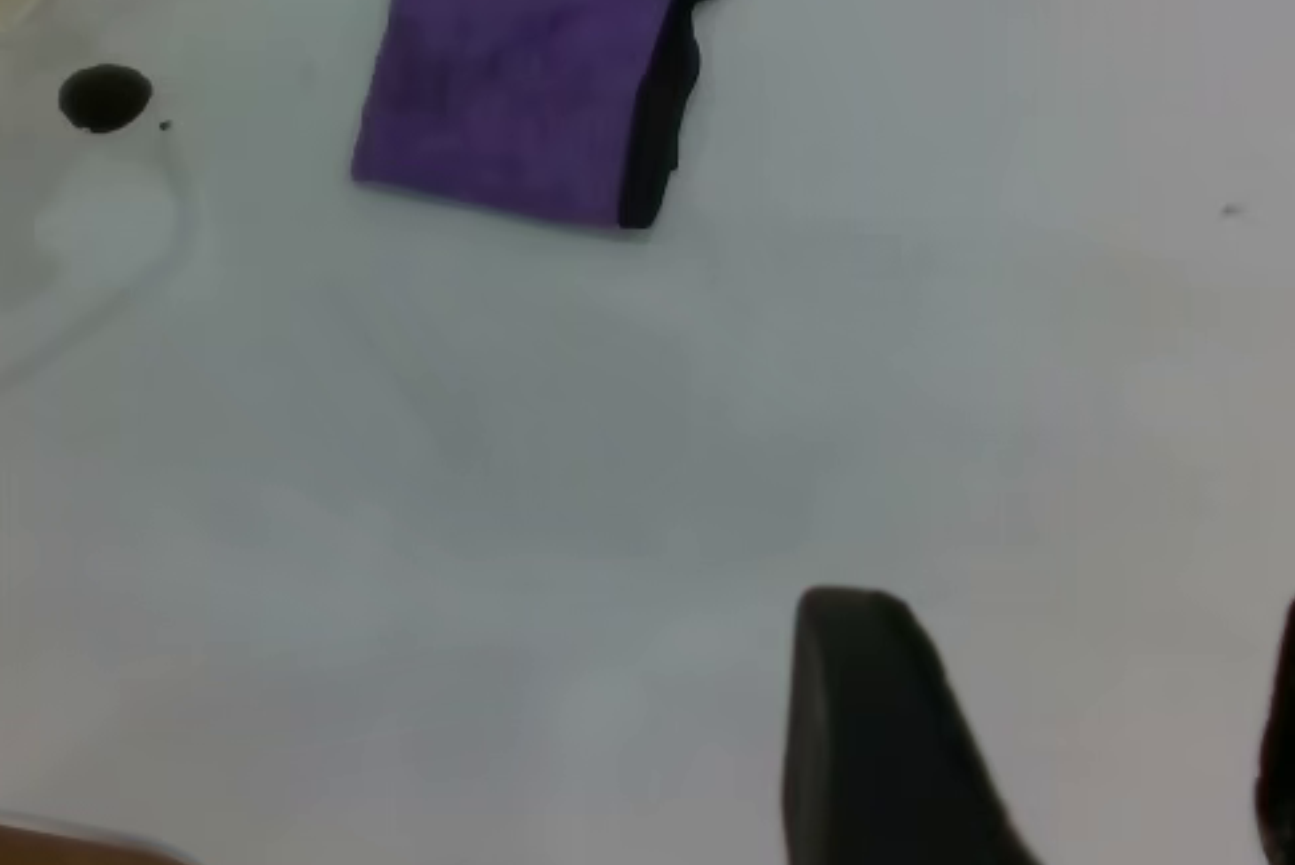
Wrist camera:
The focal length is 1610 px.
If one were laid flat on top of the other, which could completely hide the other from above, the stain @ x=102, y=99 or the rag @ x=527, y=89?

the rag

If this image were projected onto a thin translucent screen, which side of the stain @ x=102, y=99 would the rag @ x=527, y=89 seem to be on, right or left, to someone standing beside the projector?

right

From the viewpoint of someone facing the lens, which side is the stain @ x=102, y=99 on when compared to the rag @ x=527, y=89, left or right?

right

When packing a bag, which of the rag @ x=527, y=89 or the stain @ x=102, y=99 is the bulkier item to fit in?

the rag

